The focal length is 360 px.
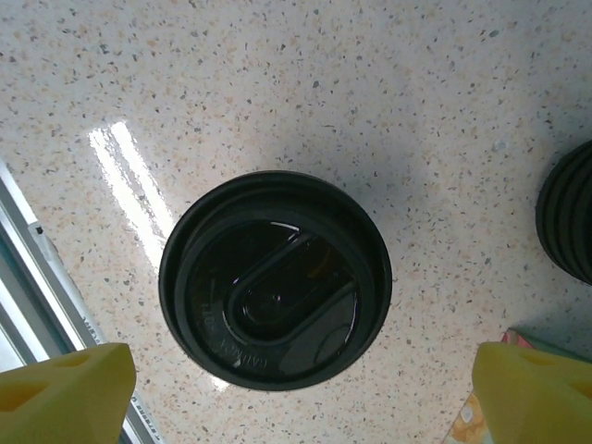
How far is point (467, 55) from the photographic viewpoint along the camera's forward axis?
0.207 metres

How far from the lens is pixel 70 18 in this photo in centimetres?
20.1

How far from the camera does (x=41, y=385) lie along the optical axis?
0.228ft

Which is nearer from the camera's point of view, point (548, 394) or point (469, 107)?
point (548, 394)

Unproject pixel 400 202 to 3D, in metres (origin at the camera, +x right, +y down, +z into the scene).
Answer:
(0.064, -0.015, 0.225)

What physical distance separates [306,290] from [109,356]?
0.066 meters

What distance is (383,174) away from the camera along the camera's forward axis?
8.71 inches

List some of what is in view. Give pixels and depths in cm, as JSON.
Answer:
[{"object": "lid", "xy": [275, 292], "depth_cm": 13.0}]

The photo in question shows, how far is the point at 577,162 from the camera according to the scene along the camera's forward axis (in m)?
0.193

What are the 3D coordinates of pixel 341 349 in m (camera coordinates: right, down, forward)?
(0.016, 0.045, 0.132)

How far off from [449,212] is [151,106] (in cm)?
19.1

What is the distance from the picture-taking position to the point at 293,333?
0.130 metres

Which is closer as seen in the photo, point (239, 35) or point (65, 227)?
point (239, 35)

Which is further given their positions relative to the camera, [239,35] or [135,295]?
[135,295]

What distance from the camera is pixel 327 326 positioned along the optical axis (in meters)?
0.130

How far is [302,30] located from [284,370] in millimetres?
178

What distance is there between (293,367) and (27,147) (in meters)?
0.206

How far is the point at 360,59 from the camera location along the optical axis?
0.207m
